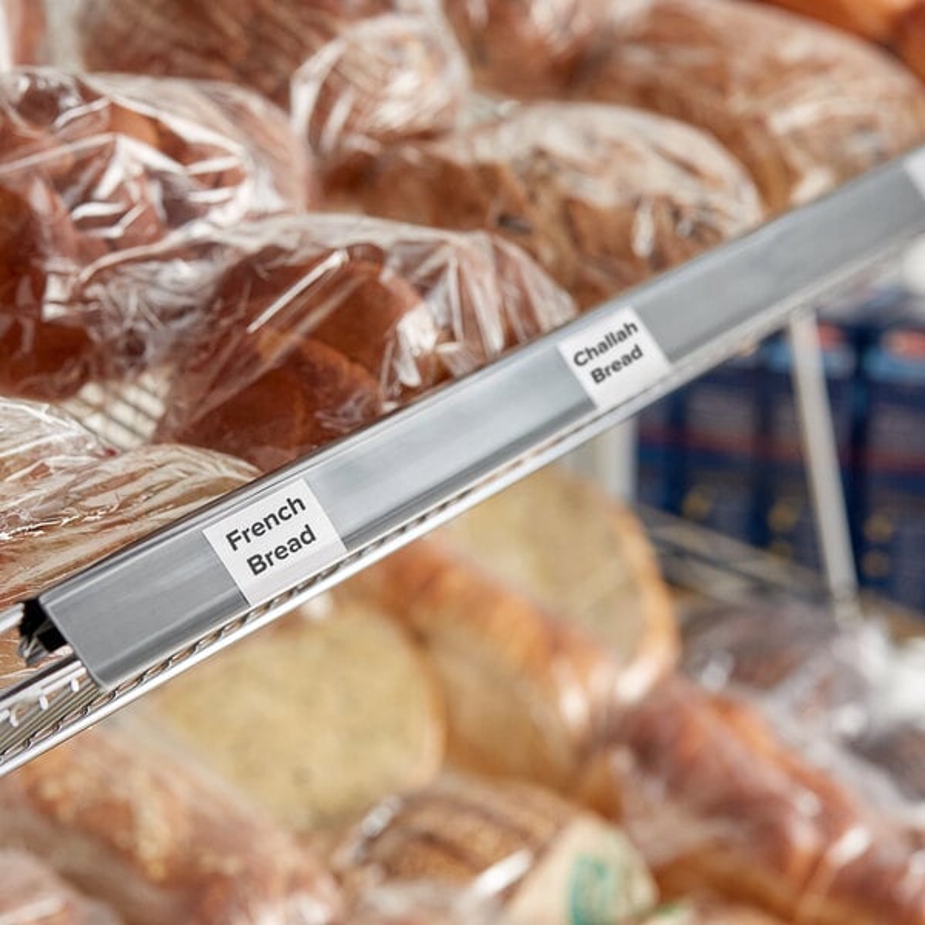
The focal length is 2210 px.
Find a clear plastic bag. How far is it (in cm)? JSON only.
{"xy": [330, 326], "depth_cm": 93.7}
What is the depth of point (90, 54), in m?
1.108
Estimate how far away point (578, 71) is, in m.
1.394
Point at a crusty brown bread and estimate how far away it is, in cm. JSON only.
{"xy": [572, 190], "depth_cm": 113.2}
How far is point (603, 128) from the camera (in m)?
1.176
